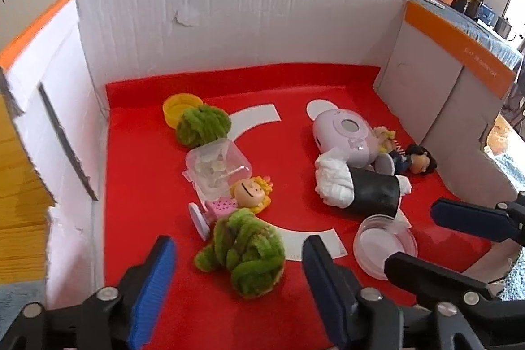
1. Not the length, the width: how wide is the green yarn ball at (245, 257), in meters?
0.04 meters.
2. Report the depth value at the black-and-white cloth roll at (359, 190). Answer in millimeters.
155 millimeters.
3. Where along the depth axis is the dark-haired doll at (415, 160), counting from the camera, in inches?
7 inches.
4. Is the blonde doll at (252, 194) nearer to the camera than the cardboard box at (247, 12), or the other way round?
The blonde doll.
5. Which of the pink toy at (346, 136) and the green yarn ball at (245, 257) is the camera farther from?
The pink toy.
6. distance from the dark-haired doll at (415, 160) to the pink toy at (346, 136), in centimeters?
6 centimeters.
